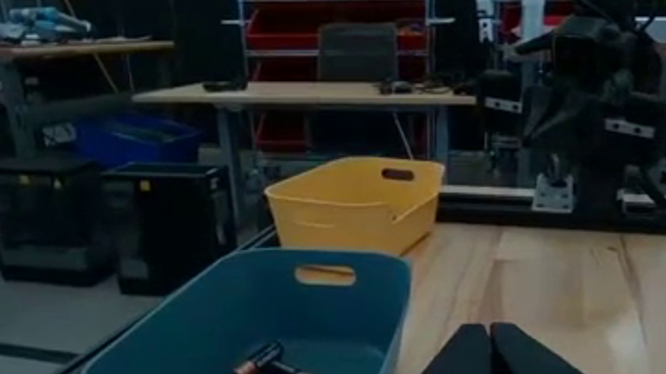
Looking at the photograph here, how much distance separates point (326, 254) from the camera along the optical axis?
0.455 metres

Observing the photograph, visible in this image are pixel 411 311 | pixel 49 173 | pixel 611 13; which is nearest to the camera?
pixel 411 311

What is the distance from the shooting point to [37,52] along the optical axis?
344.4cm

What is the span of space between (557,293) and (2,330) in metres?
2.421

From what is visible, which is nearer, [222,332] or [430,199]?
[222,332]

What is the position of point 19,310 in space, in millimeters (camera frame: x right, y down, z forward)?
(-1243, 505, 2588)

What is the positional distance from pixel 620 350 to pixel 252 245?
39.5cm

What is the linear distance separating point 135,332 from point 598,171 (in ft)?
1.814

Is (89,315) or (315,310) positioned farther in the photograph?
(89,315)

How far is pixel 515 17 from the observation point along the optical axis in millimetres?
2701

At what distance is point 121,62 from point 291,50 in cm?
124.9

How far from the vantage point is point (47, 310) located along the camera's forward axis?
256.9 cm

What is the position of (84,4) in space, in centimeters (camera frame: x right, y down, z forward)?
(-169.8, -125.1, 464.3)

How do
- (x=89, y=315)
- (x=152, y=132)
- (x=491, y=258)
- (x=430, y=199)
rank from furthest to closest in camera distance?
(x=152, y=132)
(x=89, y=315)
(x=430, y=199)
(x=491, y=258)

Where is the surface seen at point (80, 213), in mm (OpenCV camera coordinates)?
(-1079, 128, 2806)

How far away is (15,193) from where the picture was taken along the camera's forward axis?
2861 mm

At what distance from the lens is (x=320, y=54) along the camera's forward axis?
143.78 inches

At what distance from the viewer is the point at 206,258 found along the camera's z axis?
261.2 centimetres

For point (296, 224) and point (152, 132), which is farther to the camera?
point (152, 132)

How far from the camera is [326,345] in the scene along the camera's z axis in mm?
456

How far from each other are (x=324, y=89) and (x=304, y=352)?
2.929 m

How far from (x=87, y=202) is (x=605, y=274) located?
103.50 inches

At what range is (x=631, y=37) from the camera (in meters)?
0.546
